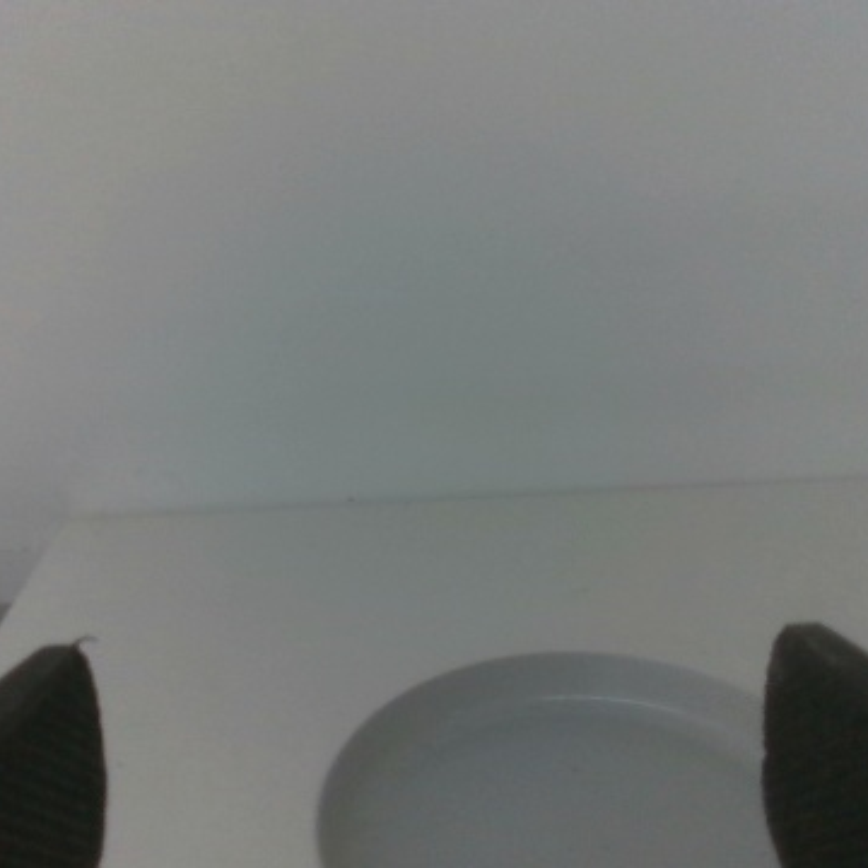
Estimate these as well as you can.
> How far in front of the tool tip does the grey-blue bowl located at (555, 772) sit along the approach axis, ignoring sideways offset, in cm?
24.7
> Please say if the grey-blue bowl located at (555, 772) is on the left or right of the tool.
right
